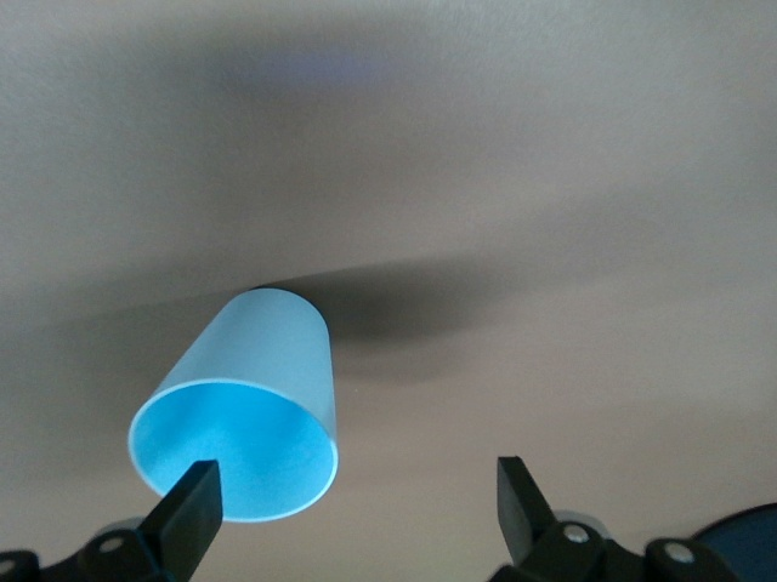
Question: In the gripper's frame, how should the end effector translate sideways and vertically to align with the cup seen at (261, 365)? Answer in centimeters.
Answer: Left: 3.7 centimeters, up: 3.2 centimeters

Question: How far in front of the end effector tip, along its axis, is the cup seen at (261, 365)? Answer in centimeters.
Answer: 1.2 centimeters

